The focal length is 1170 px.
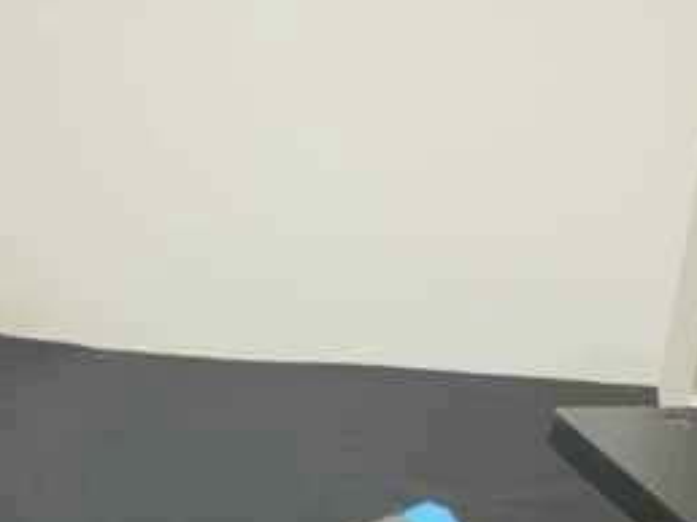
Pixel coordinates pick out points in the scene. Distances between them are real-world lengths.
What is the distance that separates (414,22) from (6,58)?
1.059ft

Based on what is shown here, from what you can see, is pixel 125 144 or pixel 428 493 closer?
pixel 428 493

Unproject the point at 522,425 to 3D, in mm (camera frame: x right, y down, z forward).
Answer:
(132, 126, 891)

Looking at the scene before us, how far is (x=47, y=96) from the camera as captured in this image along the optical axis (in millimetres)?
954

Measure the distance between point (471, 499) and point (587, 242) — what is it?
30.8 cm

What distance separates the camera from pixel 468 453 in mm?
826

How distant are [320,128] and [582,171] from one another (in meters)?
0.213

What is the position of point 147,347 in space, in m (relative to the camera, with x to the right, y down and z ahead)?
(-0.173, 0.074, 1.000)

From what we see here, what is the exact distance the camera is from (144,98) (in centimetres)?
95.4

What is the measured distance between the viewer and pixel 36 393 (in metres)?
0.874

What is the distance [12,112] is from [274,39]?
22.0cm

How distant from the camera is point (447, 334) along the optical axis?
0.996 metres

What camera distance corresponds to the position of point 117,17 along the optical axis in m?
0.940

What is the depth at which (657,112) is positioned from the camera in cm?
95.5

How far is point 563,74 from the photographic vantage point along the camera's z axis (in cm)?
94.8

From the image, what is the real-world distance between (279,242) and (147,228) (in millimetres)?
111

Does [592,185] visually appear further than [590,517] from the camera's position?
Yes

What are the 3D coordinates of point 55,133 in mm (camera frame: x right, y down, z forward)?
(-238, -102, 961)

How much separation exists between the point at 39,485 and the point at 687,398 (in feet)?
1.405

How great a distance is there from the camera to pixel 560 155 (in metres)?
0.963
